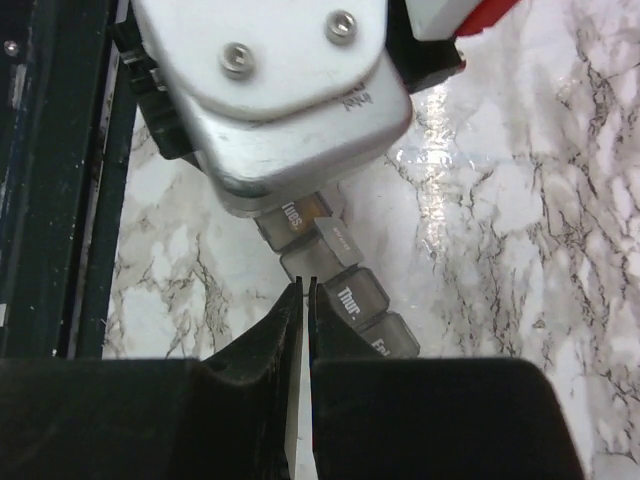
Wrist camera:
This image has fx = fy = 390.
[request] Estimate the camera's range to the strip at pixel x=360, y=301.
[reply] 210 mm.
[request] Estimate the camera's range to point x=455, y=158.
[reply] 241 mm.
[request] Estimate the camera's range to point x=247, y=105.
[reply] 64 mm.
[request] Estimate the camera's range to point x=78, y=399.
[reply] 32 mm.
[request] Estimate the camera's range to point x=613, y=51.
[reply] 233 mm.
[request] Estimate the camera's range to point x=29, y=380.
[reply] 33 mm.
